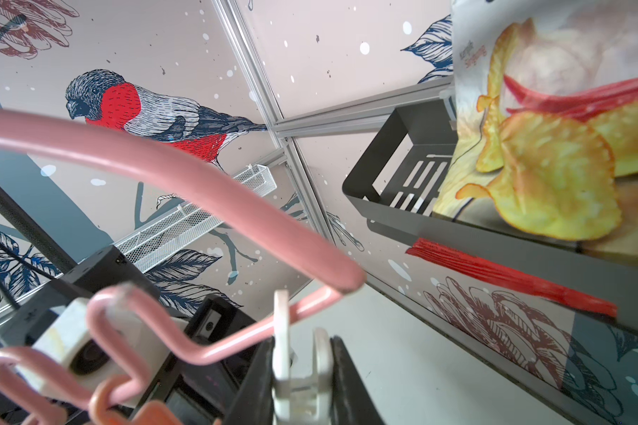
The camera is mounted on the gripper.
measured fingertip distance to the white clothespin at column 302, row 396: 0.8 inches.
